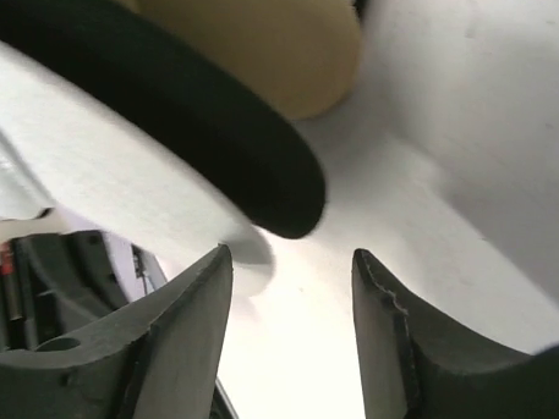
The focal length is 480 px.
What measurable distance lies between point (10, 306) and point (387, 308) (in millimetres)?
284

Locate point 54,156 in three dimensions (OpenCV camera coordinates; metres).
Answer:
(-0.055, -0.013, 0.120)

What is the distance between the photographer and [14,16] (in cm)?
9.7

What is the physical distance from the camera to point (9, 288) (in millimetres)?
304

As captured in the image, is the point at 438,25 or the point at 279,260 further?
the point at 279,260

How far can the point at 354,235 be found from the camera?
0.217m

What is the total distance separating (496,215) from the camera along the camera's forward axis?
0.144 meters

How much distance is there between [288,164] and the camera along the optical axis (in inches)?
5.15

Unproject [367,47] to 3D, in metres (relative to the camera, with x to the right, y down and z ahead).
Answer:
(0.033, -0.060, 0.174)

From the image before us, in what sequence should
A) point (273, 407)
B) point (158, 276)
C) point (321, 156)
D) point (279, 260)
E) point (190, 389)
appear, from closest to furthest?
point (190, 389) < point (321, 156) < point (279, 260) < point (273, 407) < point (158, 276)

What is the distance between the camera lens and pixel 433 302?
0.181 metres

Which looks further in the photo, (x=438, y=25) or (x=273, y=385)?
(x=273, y=385)

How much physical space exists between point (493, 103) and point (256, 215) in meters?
0.077

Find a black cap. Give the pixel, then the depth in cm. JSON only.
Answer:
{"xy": [188, 138], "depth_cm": 12.0}

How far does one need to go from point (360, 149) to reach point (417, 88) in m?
0.043

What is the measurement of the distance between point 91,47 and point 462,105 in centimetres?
10.5

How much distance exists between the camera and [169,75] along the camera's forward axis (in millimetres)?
109

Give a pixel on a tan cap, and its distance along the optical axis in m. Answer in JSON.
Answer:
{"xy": [237, 4], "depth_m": 0.122}

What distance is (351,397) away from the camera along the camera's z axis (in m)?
0.262
